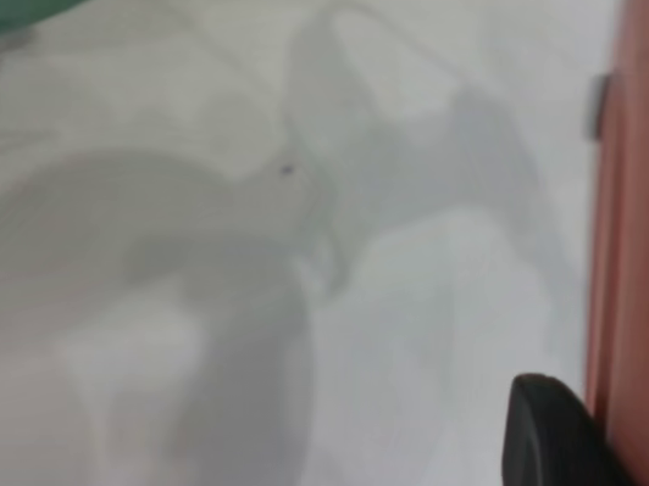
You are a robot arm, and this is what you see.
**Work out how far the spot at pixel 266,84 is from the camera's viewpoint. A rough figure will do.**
0.21 m

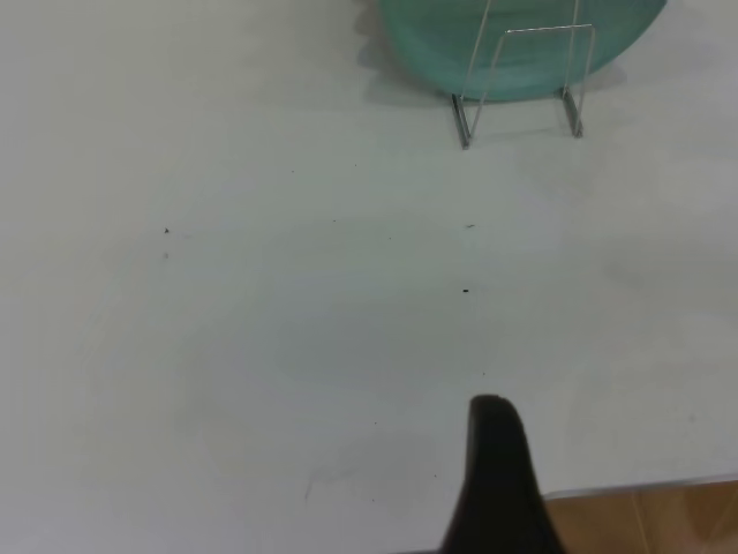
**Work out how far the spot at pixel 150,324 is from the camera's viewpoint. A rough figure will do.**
0.42 m

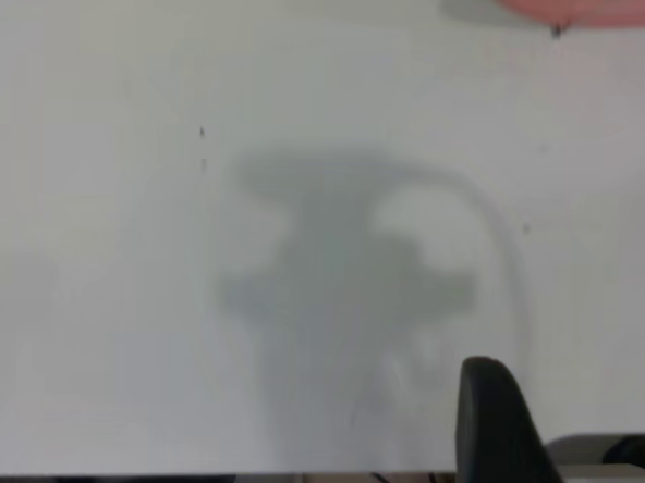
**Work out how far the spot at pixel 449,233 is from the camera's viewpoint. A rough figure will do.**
0.31 m

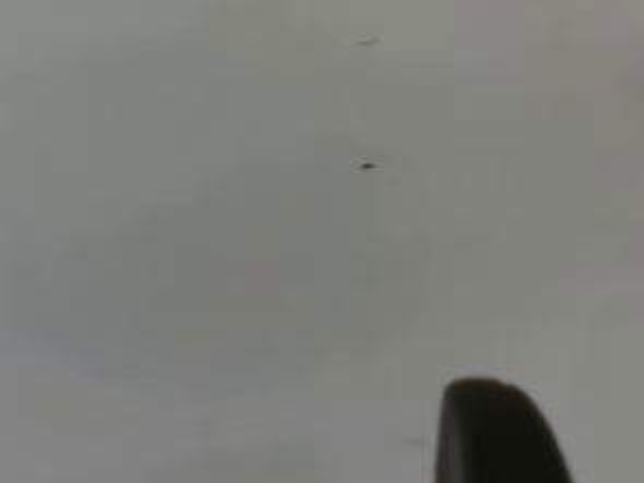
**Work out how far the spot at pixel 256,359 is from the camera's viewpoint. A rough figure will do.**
0.39 m

